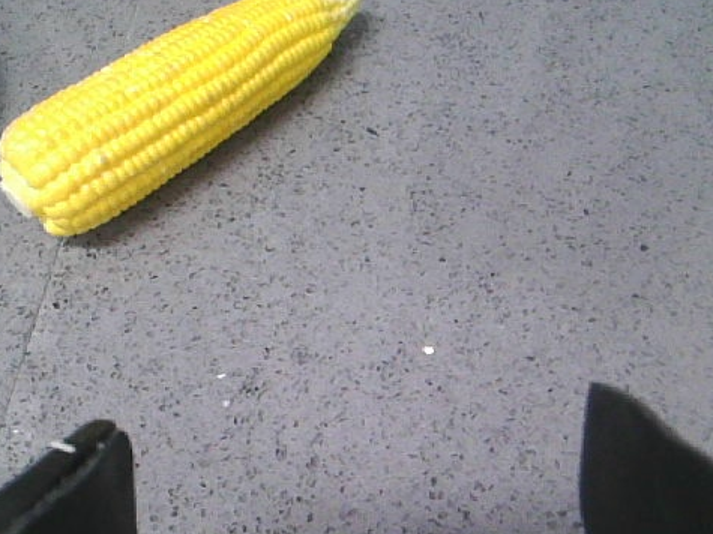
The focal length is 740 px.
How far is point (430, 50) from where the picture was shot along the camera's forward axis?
0.365m

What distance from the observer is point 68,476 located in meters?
0.094

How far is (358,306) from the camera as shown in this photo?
285 millimetres

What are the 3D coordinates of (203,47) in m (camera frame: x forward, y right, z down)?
(0.298, -0.062, -0.089)

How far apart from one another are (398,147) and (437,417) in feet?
0.416

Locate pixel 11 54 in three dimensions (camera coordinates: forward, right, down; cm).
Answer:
(35.6, -16.6, -10.2)

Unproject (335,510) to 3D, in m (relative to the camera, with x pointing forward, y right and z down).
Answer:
(0.243, -0.007, 0.080)

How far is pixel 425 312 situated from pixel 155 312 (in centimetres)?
10.3

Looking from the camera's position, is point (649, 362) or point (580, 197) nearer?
point (649, 362)

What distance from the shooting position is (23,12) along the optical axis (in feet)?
1.221

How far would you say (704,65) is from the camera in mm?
364

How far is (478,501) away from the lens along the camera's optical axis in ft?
0.809

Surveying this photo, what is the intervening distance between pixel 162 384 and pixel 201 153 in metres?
0.098

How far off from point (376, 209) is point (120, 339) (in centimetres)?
11.5

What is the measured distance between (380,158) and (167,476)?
160mm

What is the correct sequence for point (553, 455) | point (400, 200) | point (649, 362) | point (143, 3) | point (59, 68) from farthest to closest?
1. point (143, 3)
2. point (59, 68)
3. point (400, 200)
4. point (649, 362)
5. point (553, 455)

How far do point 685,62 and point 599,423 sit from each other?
0.308m

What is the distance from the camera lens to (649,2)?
1.275 ft

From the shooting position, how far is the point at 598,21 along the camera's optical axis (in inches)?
14.94

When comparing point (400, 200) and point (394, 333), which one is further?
point (400, 200)

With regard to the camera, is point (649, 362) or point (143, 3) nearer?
point (649, 362)

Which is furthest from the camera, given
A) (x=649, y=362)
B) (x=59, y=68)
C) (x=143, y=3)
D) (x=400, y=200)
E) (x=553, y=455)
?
(x=143, y=3)

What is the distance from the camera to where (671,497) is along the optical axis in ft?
0.294
